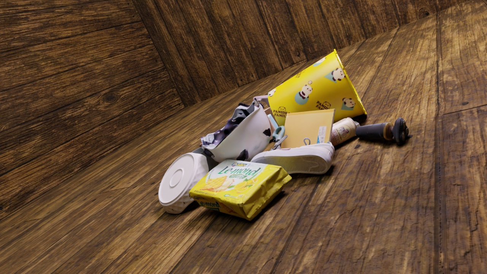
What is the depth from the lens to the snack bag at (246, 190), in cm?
88.0
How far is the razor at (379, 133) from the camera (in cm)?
88.5
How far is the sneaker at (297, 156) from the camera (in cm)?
91.5
